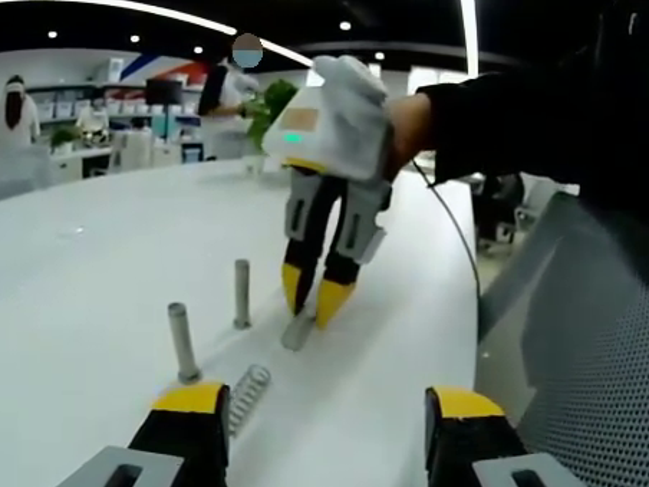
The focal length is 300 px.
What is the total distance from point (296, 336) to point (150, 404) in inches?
5.04

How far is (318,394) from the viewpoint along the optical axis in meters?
0.18

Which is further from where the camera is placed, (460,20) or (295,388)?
(460,20)

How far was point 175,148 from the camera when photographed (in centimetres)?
298.6

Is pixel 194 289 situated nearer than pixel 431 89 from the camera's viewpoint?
No

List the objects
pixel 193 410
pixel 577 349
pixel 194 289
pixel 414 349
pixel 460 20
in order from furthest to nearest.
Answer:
1. pixel 460 20
2. pixel 194 289
3. pixel 414 349
4. pixel 577 349
5. pixel 193 410

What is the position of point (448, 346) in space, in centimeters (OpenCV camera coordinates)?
(11.0, 9.2, 24.4)

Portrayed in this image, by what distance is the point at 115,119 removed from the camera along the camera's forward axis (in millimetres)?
3245

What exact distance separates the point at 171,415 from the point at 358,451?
0.11 m

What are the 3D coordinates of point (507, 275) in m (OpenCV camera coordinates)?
(0.222, 0.039, 0.321)

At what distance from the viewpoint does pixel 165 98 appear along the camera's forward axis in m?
3.35

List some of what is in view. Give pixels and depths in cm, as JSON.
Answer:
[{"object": "pins", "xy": [181, 338], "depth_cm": 16.4}]

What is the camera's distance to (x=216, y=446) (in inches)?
2.83

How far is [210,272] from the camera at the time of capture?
333 millimetres

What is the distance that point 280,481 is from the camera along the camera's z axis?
0.12 m

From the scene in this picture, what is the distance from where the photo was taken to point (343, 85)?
155 mm

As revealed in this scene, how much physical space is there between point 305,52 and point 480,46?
9.374 ft

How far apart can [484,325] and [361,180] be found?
0.25 metres
